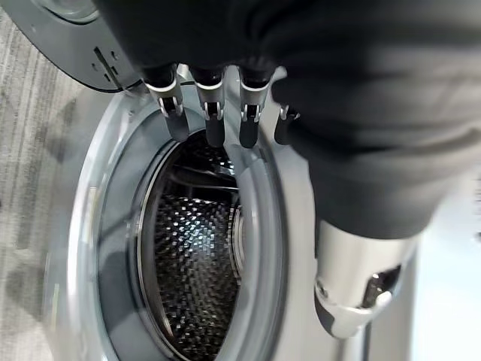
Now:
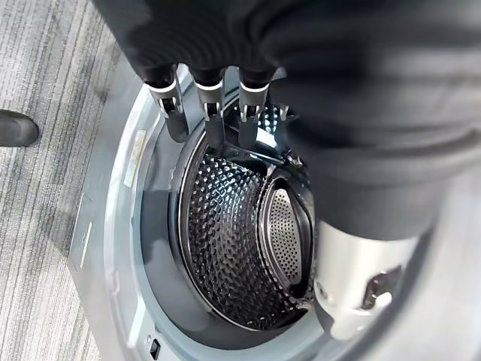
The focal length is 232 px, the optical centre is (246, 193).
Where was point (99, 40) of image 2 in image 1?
[50, 107]
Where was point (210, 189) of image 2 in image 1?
[176, 226]
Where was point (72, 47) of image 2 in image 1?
[24, 117]
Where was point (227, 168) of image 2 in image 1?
[190, 204]
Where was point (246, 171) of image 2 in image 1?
[211, 203]
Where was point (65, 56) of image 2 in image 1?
[18, 127]
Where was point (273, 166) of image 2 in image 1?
[237, 194]
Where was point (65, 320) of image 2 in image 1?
out of view
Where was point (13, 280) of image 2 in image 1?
out of view
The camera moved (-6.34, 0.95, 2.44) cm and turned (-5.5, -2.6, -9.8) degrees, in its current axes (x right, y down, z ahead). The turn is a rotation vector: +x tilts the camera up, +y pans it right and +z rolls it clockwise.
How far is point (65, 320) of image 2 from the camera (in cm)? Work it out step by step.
Match in image 1: out of view, so can't triangulate
Estimated depth ≈ 57.7 cm
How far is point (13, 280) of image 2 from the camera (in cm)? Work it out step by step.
Match in image 1: out of view, so can't triangulate
Estimated depth ≈ 49.0 cm
